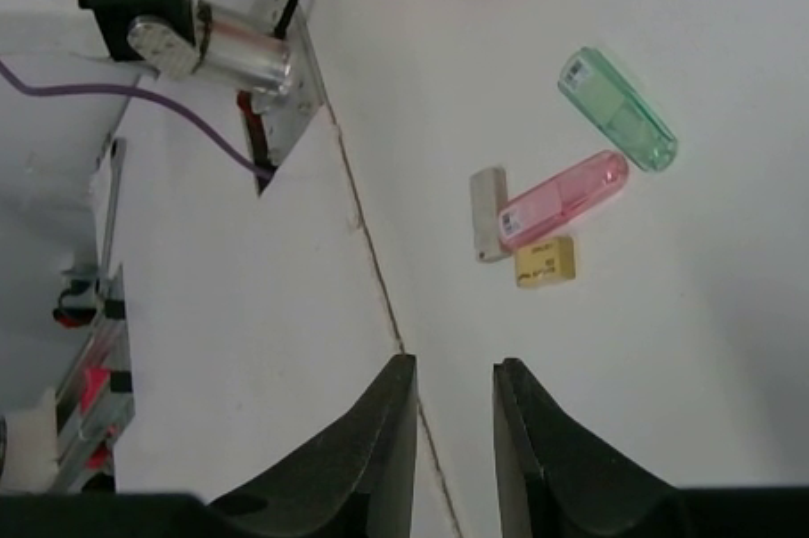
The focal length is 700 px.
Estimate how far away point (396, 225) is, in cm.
50.2
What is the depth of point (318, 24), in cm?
62.2
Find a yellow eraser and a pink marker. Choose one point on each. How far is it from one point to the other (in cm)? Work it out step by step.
Yellow eraser: pixel (546, 264), depth ≈ 37.6 cm
Pink marker: pixel (578, 189), depth ≈ 36.7 cm
Gap in the image plane ≈ 4.2 cm
Depth gap = 37.6 - 36.7 = 0.9 cm
Distance = sqrt(gap in the image plane^2 + depth gap^2) = sqrt(4.2^2 + 0.9^2) = 4.3 cm
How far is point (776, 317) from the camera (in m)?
0.293
